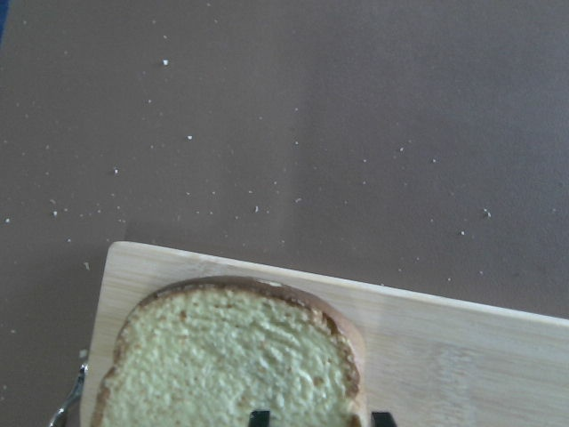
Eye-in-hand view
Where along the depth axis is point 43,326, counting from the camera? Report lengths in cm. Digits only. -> 21.9
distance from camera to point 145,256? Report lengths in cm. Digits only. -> 19.6
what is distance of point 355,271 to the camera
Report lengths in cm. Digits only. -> 19.3
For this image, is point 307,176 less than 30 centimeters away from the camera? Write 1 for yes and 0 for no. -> 1
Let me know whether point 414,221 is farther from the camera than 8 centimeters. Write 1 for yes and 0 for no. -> 1
